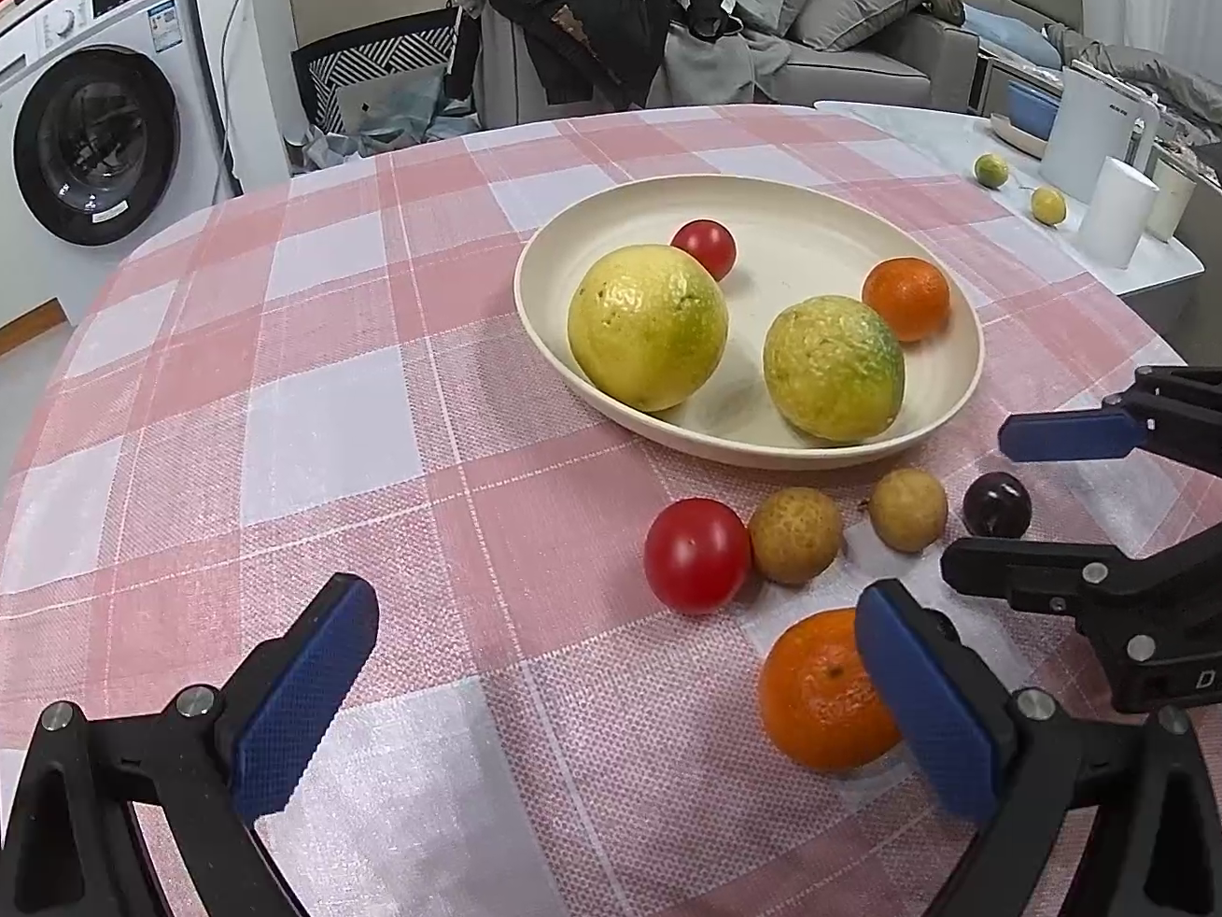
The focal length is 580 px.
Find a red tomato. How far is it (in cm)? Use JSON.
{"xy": [695, 558], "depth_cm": 16.5}
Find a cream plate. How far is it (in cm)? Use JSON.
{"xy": [805, 242], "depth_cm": 33.2}
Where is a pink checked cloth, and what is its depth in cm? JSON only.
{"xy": [545, 794], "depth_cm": 13.8}
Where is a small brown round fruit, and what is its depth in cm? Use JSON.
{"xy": [799, 525], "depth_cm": 17.0}
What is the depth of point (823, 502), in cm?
17.6
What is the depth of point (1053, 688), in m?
0.147
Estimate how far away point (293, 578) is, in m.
0.183
